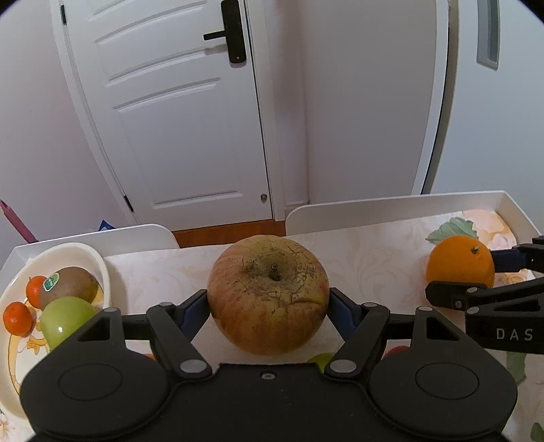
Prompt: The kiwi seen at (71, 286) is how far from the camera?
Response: 0.171 m

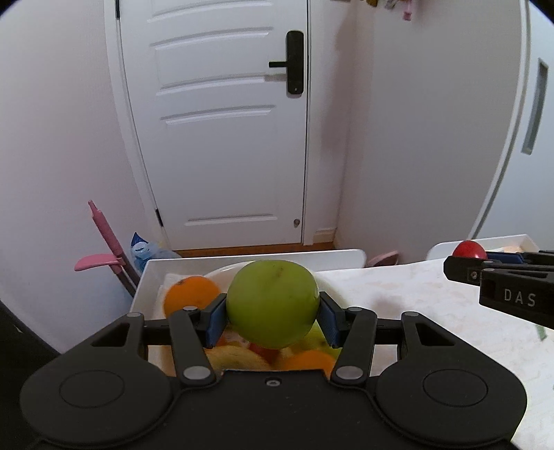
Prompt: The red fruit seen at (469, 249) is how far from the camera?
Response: 0.152 m

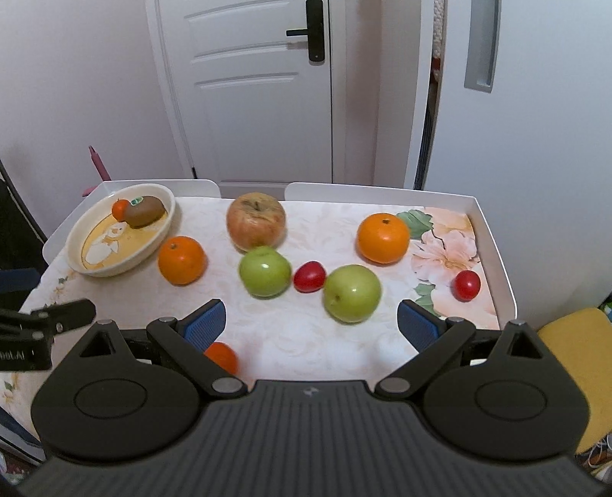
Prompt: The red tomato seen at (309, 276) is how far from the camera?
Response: 0.291 m

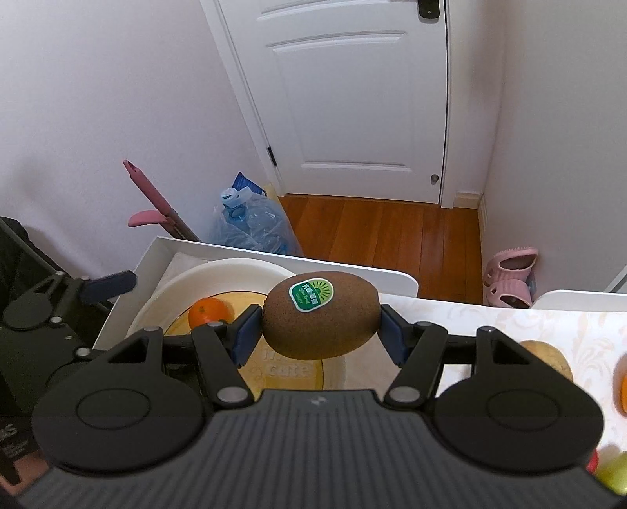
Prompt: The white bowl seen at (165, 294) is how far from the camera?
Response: 0.243 m

